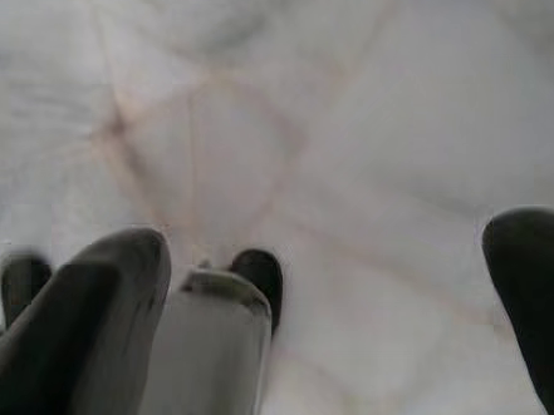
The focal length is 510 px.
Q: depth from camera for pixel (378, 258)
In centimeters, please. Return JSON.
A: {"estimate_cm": 63.3}
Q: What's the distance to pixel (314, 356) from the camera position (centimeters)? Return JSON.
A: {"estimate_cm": 63.7}
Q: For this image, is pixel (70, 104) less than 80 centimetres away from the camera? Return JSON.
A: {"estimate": true}
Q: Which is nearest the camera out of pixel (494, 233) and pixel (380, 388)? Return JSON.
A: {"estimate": "pixel (494, 233)"}
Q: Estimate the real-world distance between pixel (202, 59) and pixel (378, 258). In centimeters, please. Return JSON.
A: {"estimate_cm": 33.5}
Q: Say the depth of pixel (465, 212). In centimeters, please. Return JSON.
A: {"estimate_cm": 62.8}
